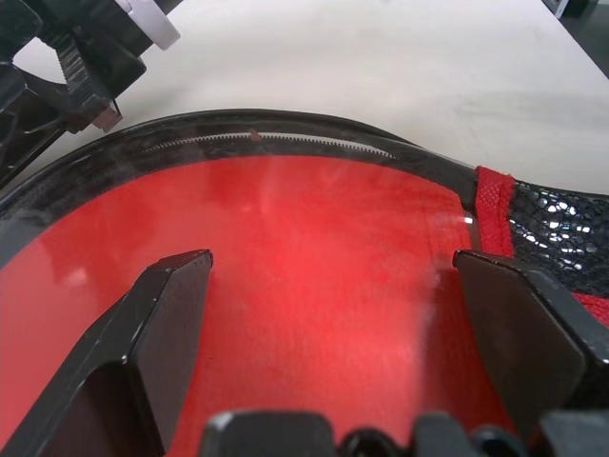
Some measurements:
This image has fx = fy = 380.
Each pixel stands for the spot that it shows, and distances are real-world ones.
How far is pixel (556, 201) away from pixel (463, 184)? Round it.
3cm
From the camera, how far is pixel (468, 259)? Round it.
9cm
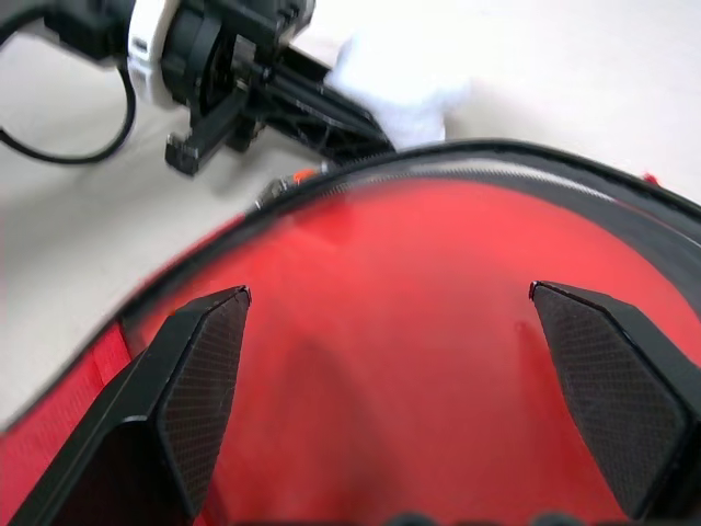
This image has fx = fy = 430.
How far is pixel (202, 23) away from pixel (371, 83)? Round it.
7cm
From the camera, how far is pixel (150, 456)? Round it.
6cm
